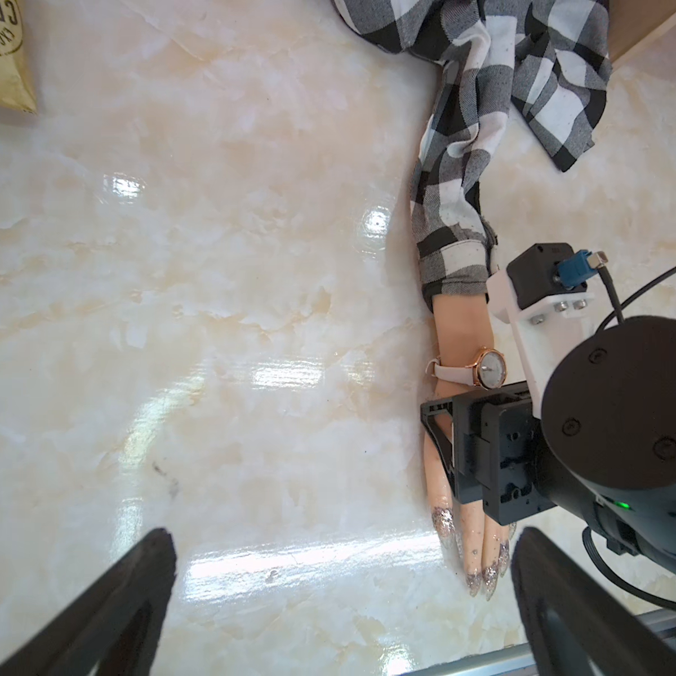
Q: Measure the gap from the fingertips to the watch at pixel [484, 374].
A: 0.203 metres.
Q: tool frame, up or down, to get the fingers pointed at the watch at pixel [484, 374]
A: Down.
